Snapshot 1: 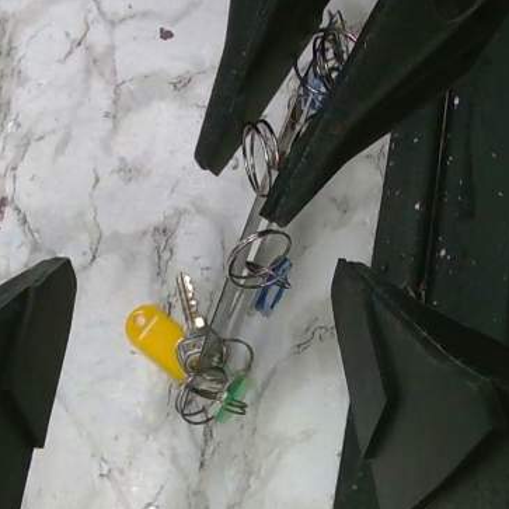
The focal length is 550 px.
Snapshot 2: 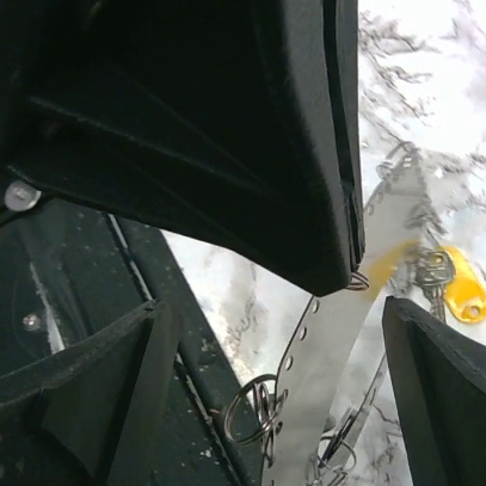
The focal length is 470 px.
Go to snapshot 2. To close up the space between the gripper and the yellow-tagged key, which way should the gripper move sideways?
right

